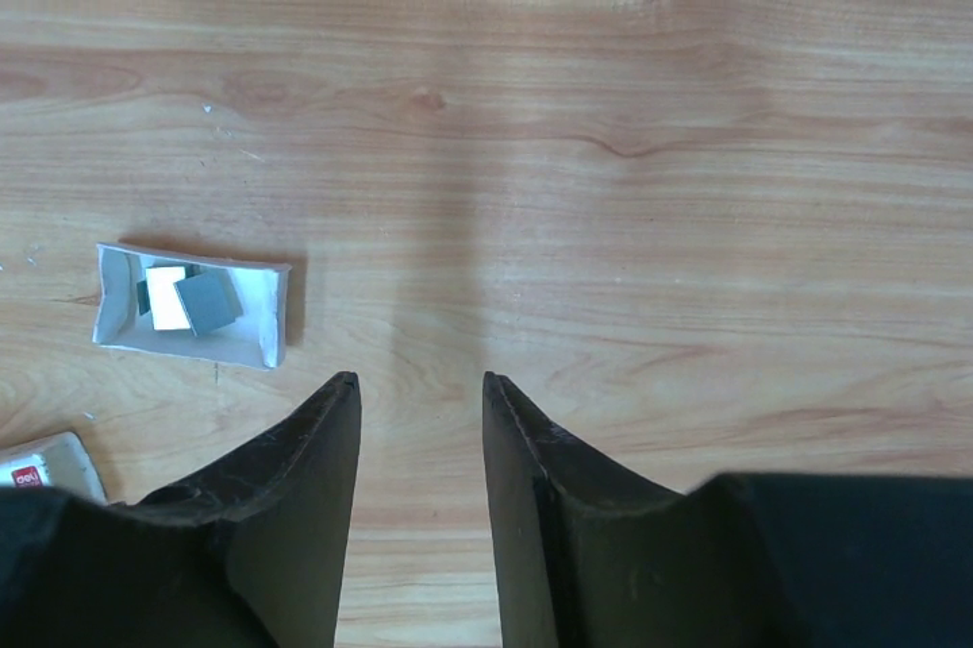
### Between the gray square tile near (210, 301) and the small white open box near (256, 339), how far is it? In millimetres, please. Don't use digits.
Eighteen millimetres.

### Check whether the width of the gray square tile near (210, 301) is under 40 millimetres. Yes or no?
Yes.

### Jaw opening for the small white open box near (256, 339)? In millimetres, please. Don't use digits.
Thirty-one millimetres.

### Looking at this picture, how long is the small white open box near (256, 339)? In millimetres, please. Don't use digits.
Fifty-three millimetres.

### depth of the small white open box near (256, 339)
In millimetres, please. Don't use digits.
One hundred eighty millimetres.

